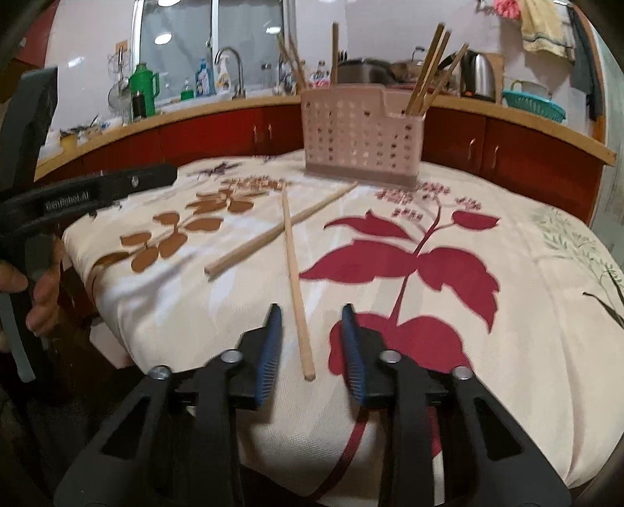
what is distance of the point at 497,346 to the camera approx. 10.4 cm
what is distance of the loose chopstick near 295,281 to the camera approx. 16.3 cm
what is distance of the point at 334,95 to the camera approx. 28.6 cm
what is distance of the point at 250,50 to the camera approx. 121.3 cm
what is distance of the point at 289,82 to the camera approx. 121.0 cm
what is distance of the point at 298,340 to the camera approx. 12.5 cm
